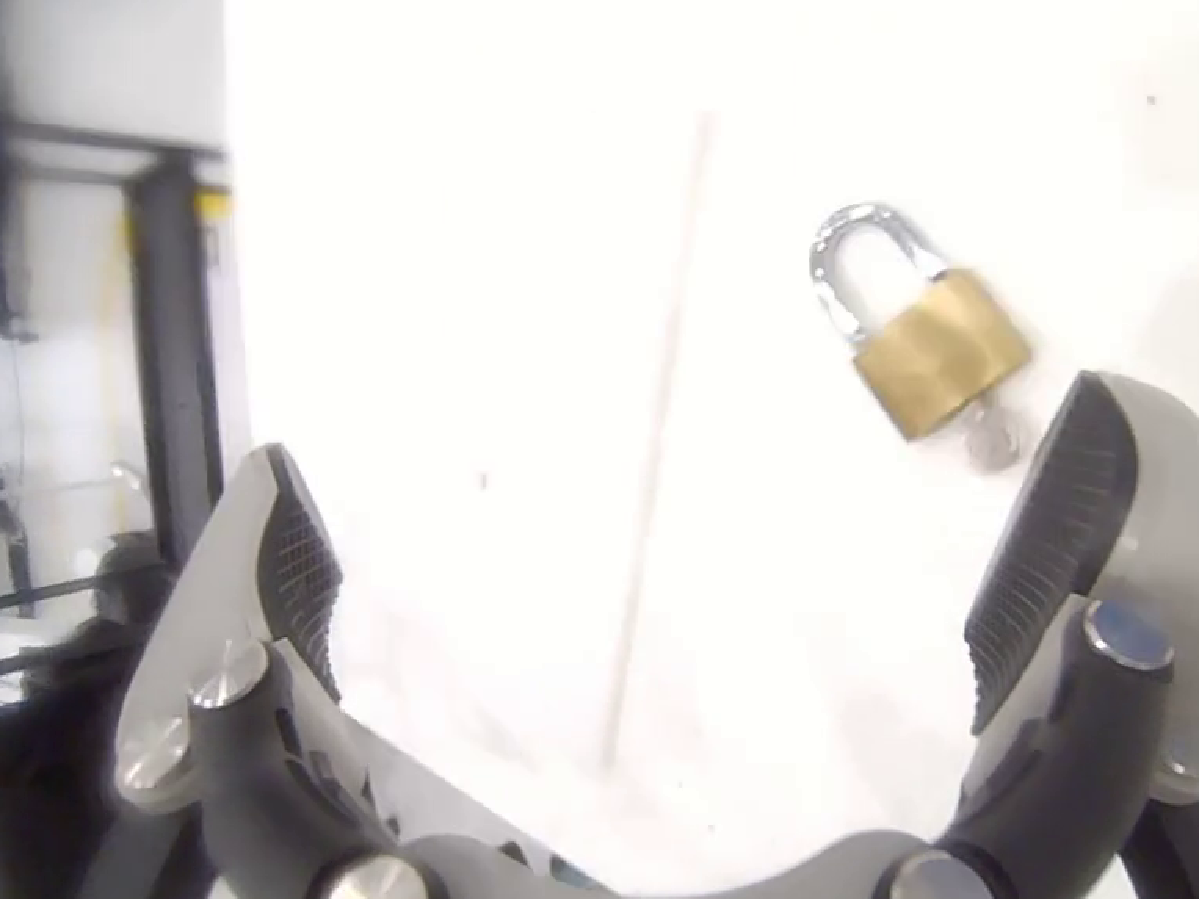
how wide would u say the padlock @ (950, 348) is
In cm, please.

4 centimeters

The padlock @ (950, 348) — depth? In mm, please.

218 millimeters

